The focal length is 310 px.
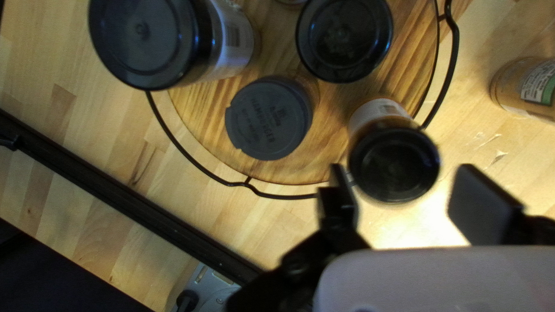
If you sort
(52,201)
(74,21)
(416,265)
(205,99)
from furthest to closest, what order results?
(52,201) > (74,21) > (205,99) > (416,265)

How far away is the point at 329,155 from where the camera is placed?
27.1 cm

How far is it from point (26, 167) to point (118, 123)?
151mm

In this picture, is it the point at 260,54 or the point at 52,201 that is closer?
the point at 260,54

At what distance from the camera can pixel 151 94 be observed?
30.9 cm

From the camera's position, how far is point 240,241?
349 millimetres

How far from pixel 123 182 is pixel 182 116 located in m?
0.130

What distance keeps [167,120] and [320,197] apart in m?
0.229

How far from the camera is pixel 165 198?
0.349 metres

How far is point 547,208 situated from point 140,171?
1.334 ft

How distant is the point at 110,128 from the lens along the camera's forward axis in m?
0.332

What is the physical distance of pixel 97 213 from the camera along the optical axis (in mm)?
376

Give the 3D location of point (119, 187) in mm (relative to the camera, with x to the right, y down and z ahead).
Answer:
(-180, 29, 349)

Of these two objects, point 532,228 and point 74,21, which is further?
point 74,21

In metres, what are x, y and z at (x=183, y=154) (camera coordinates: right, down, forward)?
(-0.099, -0.009, 0.322)

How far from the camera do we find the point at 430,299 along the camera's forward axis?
68 millimetres

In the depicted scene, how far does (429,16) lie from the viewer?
227mm
